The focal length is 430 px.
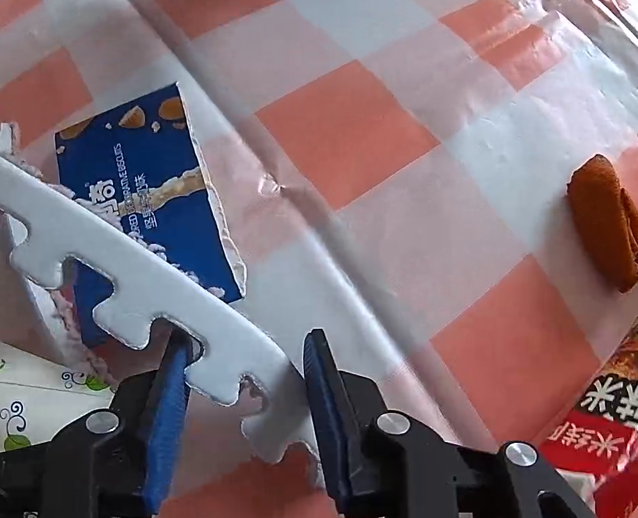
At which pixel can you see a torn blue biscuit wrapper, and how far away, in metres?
(147, 173), 0.139 metres

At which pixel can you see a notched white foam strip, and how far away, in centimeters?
[119,257], 9.1 centimeters

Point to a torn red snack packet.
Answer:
(634,410)

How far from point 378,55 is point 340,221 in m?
0.09

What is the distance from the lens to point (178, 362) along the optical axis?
9.5 centimetres

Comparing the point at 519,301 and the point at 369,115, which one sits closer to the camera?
the point at 519,301

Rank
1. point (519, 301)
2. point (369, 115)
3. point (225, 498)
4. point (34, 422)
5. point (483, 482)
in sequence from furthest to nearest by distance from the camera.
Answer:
point (369, 115)
point (519, 301)
point (225, 498)
point (34, 422)
point (483, 482)

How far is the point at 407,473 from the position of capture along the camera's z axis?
0.215ft

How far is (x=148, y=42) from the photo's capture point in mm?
184

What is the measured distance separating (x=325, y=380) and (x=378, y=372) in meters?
0.05

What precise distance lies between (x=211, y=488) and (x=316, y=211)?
0.350 ft

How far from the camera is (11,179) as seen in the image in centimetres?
8.0

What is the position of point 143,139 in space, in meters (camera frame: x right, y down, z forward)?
(-0.063, -0.044, 0.143)

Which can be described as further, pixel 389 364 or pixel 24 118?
pixel 24 118

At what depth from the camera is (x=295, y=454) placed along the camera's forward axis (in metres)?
0.13

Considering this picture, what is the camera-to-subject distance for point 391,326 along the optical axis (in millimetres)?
147

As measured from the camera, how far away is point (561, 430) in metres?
0.14

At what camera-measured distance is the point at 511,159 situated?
169 millimetres

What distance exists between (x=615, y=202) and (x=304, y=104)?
5.37 inches

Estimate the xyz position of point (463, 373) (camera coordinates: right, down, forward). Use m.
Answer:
(0.052, 0.040, 0.143)
